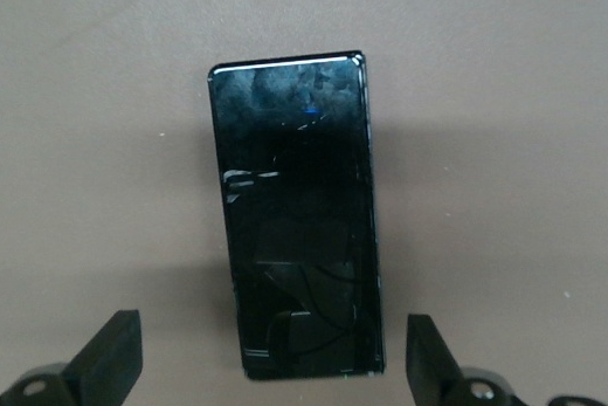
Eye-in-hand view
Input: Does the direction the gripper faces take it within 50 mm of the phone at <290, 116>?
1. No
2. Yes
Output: 1. No
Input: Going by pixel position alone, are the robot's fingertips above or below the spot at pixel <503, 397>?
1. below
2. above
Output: 2. above
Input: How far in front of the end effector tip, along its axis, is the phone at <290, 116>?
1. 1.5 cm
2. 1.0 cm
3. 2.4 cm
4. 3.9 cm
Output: 4. 3.9 cm
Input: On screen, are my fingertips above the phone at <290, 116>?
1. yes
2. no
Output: 2. no
